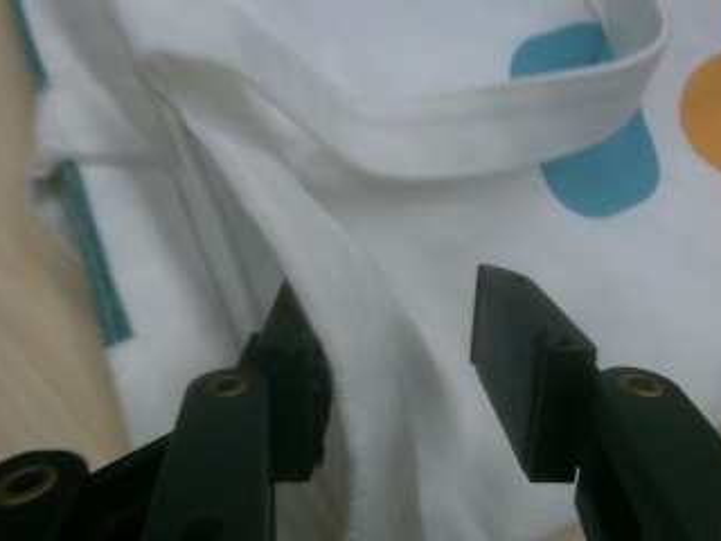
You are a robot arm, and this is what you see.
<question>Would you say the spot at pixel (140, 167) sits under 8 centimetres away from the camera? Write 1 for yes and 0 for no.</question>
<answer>0</answer>
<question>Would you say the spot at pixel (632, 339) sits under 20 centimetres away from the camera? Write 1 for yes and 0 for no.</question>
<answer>1</answer>
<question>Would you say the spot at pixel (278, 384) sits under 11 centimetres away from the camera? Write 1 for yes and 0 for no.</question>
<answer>1</answer>
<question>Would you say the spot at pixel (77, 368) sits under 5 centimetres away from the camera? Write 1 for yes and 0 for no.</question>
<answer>0</answer>
